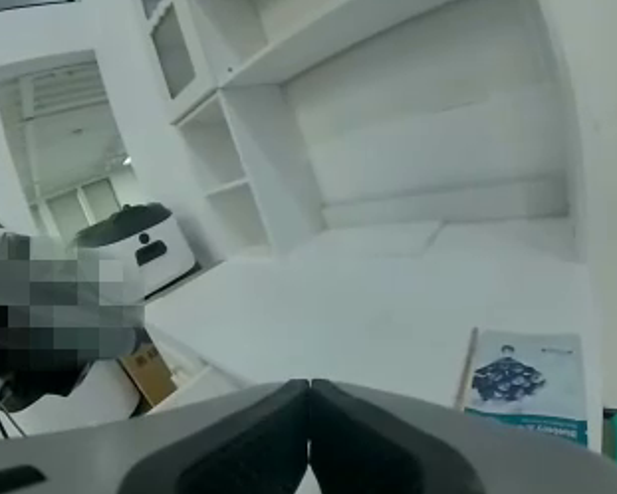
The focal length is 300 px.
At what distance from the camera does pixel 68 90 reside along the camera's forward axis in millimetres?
2249

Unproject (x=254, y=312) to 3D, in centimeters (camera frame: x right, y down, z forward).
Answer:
(-11.1, 13.6, 60.9)

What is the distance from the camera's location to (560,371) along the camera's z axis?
243mm

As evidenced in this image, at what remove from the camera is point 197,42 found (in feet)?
2.186

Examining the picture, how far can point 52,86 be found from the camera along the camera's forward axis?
2017mm

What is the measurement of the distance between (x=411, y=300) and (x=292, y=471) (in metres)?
0.418

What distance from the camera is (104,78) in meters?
1.741

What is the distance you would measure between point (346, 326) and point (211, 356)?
0.787 feet

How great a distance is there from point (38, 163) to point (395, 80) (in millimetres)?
4940

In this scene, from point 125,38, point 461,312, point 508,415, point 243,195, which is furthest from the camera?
point 125,38

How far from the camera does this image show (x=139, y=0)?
0.734m

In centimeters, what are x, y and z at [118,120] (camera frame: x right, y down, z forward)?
(-136.2, -89.5, 182.2)

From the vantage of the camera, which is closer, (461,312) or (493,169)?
(461,312)

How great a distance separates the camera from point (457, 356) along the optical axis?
12.96 inches

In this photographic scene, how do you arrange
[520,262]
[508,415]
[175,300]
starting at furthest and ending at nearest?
[175,300] > [520,262] > [508,415]

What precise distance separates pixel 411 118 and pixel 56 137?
4.537 m

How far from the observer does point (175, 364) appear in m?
0.752

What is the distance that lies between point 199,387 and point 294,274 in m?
0.333

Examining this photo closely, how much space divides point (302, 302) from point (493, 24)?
2.293ft

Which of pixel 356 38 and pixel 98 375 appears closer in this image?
pixel 356 38

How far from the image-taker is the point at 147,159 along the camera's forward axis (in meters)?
1.705

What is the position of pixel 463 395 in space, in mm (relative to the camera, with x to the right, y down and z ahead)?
(160, 156, 275)

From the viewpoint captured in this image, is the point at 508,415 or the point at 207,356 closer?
the point at 508,415
